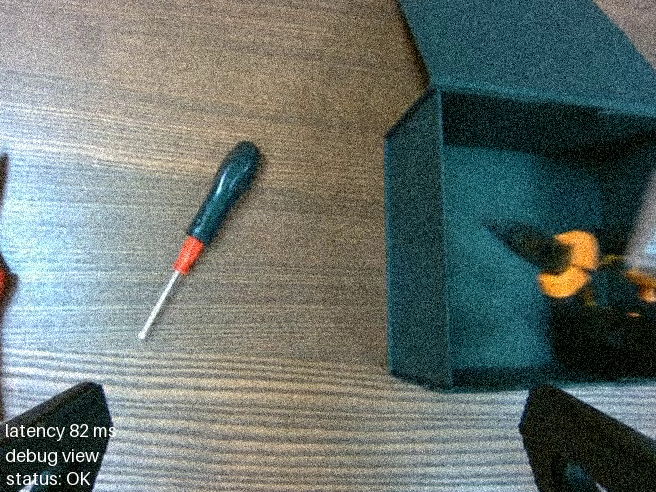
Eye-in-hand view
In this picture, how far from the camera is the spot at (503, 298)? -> Approx. 34.6 cm
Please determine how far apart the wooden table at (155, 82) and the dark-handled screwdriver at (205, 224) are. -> Approx. 11.2 cm
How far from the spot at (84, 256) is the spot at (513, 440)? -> Approx. 33.0 cm
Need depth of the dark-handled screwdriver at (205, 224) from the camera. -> Approx. 28.5 cm
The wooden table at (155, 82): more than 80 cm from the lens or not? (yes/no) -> No
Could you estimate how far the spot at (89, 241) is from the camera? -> Approx. 28.1 cm
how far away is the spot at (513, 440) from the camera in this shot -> Approx. 33.2 cm
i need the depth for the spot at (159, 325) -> Approx. 28.4 cm
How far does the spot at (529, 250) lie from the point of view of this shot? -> Approx. 23.2 cm
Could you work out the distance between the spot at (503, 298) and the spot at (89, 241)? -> Approx. 30.0 cm
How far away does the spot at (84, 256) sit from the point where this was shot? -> Approx. 27.9 cm
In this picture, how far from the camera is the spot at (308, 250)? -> Approx. 31.5 cm
